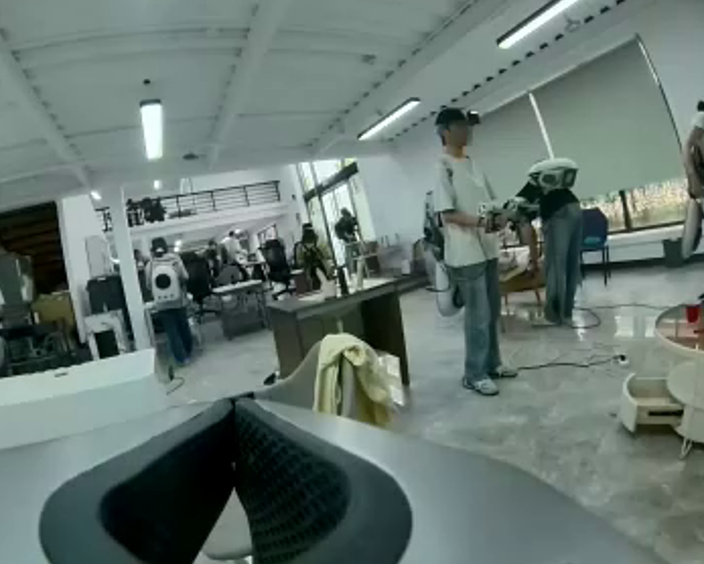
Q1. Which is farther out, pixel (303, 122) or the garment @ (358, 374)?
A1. pixel (303, 122)

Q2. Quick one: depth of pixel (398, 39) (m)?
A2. approx. 2.599 metres

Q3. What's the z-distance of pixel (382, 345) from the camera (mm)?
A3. approx. 2338 millimetres

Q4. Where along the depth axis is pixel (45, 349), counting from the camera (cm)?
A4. approx. 280.6 centimetres

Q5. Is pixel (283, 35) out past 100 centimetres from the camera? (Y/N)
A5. Y

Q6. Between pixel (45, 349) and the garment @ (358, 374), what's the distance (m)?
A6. approx. 4.662 metres

